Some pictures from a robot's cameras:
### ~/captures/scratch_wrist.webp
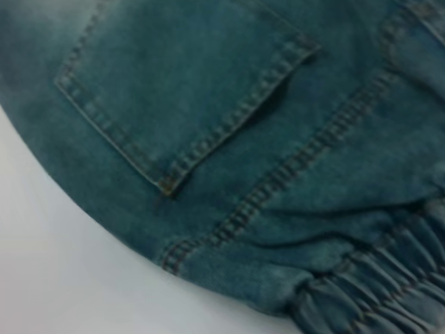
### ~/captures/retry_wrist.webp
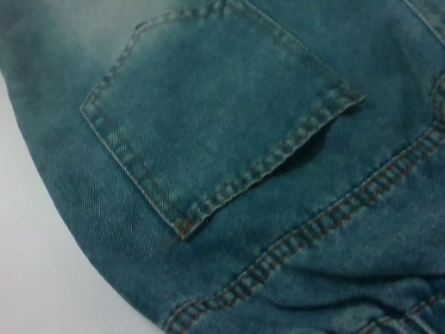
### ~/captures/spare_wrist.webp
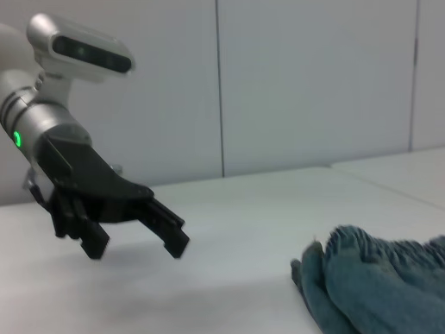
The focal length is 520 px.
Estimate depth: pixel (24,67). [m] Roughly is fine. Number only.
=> 0.51
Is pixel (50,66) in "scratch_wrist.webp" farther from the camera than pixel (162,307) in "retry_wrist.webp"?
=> yep
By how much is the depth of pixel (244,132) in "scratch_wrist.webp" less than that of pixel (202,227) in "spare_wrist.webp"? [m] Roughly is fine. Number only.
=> 0.39
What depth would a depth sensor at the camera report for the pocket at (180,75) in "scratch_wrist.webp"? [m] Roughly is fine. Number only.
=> 0.31
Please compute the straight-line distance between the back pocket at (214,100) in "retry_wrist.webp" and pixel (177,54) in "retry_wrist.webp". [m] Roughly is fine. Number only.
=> 0.05
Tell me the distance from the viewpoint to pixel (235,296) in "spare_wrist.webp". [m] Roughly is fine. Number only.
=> 0.49
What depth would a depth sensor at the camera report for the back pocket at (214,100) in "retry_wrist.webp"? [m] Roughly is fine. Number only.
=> 0.29
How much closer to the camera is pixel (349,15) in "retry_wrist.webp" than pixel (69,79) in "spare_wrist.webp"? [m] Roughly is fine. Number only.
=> 0.19
